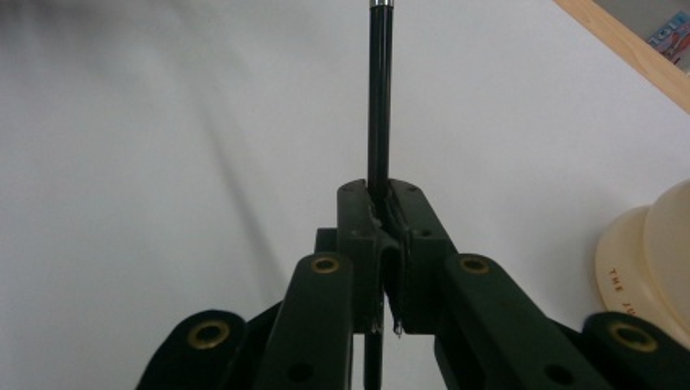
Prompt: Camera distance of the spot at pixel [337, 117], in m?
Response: I'd estimate 0.241 m.

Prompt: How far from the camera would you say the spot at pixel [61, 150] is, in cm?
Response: Its depth is about 19.9 cm.

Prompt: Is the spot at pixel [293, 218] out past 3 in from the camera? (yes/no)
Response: Yes

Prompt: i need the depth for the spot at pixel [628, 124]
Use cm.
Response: Its depth is about 28.3 cm.

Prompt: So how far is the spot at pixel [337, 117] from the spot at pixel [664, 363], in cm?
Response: I'd say 21.0 cm.

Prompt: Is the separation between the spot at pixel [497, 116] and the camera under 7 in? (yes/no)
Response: No

